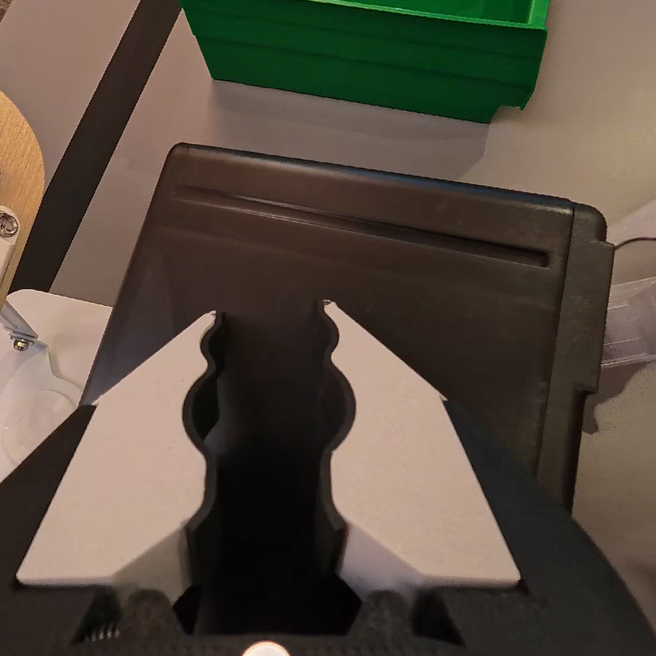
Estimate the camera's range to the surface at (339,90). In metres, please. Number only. 0.434
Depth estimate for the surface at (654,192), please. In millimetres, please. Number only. 423
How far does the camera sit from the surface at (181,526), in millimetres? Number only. 65
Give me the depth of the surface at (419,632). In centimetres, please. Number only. 6.4
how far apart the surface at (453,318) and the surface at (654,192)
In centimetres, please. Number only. 36.5
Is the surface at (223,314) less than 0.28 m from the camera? yes
